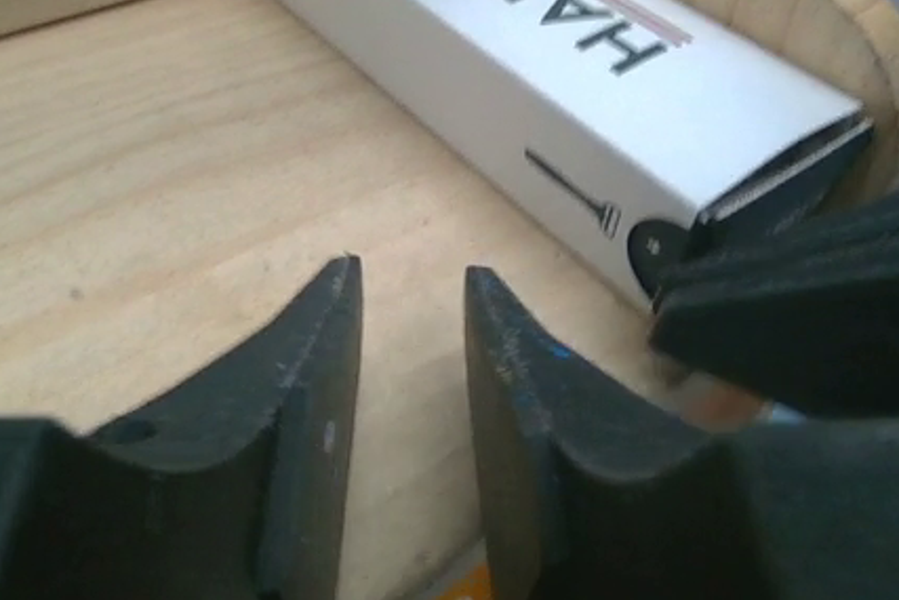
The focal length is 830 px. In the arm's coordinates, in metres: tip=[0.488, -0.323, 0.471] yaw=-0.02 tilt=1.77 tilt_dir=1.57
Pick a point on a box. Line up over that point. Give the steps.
Box: pixel (643, 131)
Spot straight below the gripper: (404, 347)
Gap right in the picture ≈ 0.043 m
Gap up in the picture ≈ 0.027 m
Picture right, in the arm's axes = (cos(yaw), sin(yaw)) = (cos(-0.02), sin(-0.02)) = (1.000, -0.020)
Picture up, in the arm's axes = (-sin(yaw), cos(yaw)) = (0.020, 1.000)
Move = gap right * picture right + gap up * picture up = 0.043 * (1.000, -0.020) + 0.027 * (0.020, 1.000) = (0.044, 0.026) m
Goal = tip + move = (0.488, -0.323) + (0.044, 0.026) = (0.532, -0.297) m
Distance to move = sqrt(0.044^2 + 0.026^2) = 0.051 m
Already lined up (within 0.02 m)? 0.051 >= 0.02, so no
